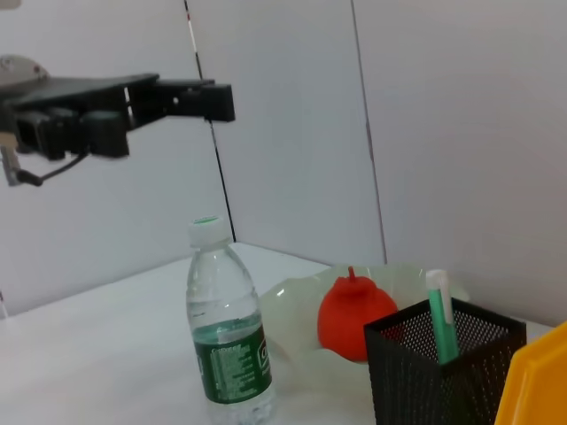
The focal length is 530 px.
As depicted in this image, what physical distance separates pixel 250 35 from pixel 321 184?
0.816 feet

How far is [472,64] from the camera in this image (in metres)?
0.52

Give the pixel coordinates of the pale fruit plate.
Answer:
(391, 287)

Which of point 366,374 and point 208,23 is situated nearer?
point 366,374

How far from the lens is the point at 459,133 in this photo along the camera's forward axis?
551mm

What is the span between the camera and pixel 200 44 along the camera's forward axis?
3.043 ft

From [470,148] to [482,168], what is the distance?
2.4 centimetres

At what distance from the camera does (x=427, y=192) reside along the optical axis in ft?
2.00

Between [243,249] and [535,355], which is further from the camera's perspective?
[243,249]

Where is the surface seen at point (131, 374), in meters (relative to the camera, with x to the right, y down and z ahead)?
(-0.170, 0.173, 0.582)

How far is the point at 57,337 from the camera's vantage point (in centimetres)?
71.2

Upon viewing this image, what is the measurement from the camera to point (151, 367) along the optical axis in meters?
0.59

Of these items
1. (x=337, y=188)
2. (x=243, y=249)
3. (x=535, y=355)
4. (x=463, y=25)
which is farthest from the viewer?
(x=243, y=249)

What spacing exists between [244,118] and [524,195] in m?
0.50

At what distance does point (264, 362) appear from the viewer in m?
0.45

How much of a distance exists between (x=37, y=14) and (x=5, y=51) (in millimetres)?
74

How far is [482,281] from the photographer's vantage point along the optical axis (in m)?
0.58

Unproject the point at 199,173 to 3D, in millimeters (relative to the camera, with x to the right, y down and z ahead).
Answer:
(-164, -73, 982)

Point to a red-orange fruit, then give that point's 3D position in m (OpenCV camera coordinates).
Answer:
[354, 313], at (0.063, 0.097, 0.520)
